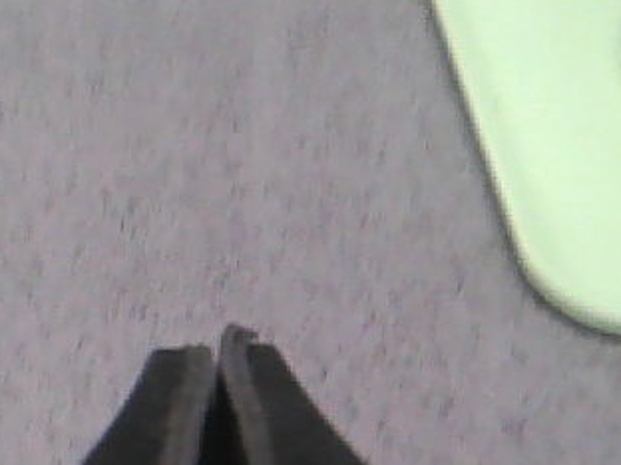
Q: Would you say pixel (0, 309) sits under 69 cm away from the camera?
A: yep
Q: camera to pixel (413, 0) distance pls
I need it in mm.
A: 455 mm
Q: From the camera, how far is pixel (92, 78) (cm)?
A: 40 cm
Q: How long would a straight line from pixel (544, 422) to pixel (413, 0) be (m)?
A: 0.23 m
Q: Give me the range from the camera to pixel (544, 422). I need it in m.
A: 0.30 m
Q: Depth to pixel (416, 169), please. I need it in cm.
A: 37 cm
